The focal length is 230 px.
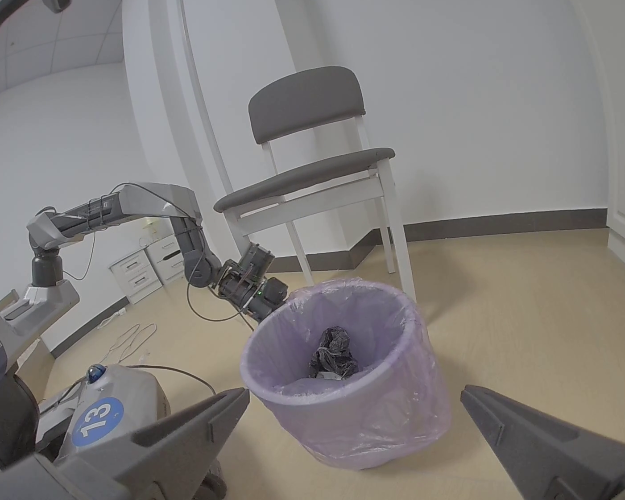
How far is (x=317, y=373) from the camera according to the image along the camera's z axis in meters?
0.35

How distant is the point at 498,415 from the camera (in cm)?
4.9

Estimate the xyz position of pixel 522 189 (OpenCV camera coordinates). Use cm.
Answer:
(86.8, -28.5, 72.6)

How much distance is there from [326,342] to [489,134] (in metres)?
1.01

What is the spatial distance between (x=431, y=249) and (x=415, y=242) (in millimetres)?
142

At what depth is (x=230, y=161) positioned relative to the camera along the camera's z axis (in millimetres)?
1222

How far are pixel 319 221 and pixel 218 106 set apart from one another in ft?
2.76

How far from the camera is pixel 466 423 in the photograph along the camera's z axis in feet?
0.86

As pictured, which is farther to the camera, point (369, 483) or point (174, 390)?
point (174, 390)

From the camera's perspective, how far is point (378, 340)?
0.32 meters

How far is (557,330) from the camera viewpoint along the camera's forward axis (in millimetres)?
315

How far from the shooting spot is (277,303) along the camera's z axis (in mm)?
410

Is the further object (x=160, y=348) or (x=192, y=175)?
(x=192, y=175)

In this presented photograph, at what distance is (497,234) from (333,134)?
0.87 meters

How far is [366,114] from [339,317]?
1000 mm

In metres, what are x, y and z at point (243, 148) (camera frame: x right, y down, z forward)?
(-0.358, -0.513, 1.136)

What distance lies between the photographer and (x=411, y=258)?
924mm

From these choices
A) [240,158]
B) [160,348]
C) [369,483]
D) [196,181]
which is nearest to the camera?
[369,483]

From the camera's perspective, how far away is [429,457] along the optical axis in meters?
0.24

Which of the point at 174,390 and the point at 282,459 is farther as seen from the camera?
the point at 174,390

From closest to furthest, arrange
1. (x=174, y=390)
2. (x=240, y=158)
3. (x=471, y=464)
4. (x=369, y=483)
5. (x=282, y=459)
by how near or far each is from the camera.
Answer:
(x=471, y=464)
(x=369, y=483)
(x=282, y=459)
(x=174, y=390)
(x=240, y=158)

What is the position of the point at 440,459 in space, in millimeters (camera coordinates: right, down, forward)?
(183, 317, 230)

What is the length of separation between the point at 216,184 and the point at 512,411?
59.18 inches
